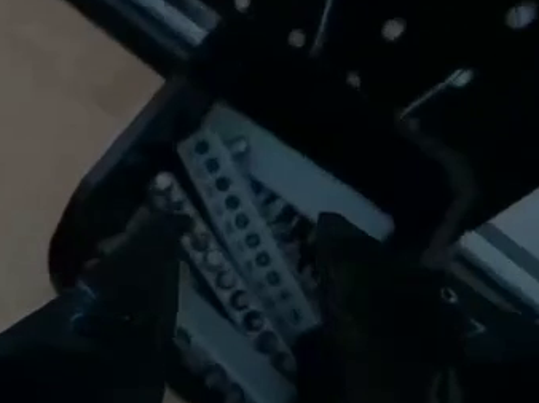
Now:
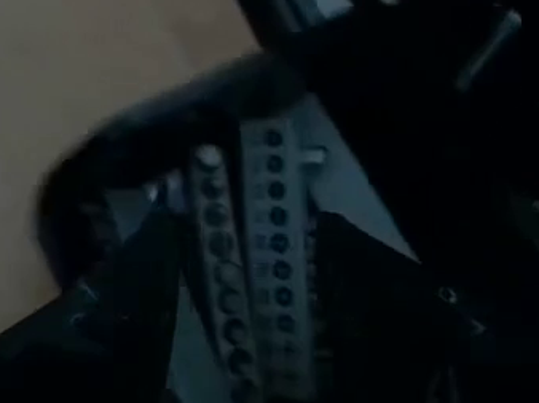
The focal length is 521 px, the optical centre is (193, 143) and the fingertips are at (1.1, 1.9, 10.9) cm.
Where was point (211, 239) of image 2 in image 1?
[191, 241]
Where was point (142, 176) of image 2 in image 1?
[121, 223]
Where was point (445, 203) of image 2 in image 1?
[344, 135]
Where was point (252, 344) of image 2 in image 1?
[258, 303]
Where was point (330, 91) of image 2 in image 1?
[232, 91]
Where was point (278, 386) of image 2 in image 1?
[289, 325]
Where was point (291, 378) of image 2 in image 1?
[295, 315]
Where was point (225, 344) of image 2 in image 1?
[236, 312]
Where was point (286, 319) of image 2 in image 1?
[272, 274]
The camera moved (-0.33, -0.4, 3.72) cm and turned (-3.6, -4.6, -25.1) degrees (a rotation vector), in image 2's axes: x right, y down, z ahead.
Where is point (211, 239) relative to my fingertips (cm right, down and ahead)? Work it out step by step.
In image 1: (191, 241)
Lens distortion: small
Without the rotation = (191, 241) rotated by (3.6, 4.6, 25.1) degrees = (197, 207)
Shift in y = 207 − 239 = -32 px
Pixels from centre = 207 − 143 = 64 px
Depth = (focal length × move down − pixels from centre × move ahead) / shift = (521 × (-0.4) − 64 × 3.72) / (-32) = (-208.4 − 238.08) / (-32) = -446.48 / (-32) = 14.0 cm
Right of the camera = (x − centre x) × depth / focal length = (211 − 193) × 14.0 / 521 = 0.5 cm
Down from the camera = (y − centre y) × depth / focal length = (239 − 143) × 14.0 / 521 = 2.6 cm
Offset = (right, down, depth) − fingertips = (0.5, 2.6, 14.0) − (1.1, 1.9, 10.9) = (-0.6, 0.7, 3.1) cm
Between the fingers? no
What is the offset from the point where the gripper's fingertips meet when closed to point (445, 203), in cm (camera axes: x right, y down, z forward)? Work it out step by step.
In image 1: (344, 135)
Lens distortion: small
Without the rotation = (344, 135) rotated by (3.6, 4.6, 25.1) degrees = (385, 178)
Shift in x = 385 − 445 = -60 px
Pixels from centre = 385 − 193 = 192 px
Depth = (focal length × move right − pixels from centre × move ahead) / shift = (521 × (-0.33) − 192 × 3.72) / (-60) = (-171.93 − 714.24) / (-60) = -886.17 / (-60) = 14.8 cm
Right of the camera = (x − centre x) × depth / focal length = (445 − 193) × 14.8 / 521 = 7.2 cm
Down from the camera = (y − centre y) × depth / focal length = (203 − 143) × 14.8 / 521 = 1.7 cm
Offset = (right, down, depth) − fingertips = (7.2, 1.7, 14.8) − (1.1, 1.9, 10.9) = (6.1, -0.2, 3.9) cm
Between the fingers? no
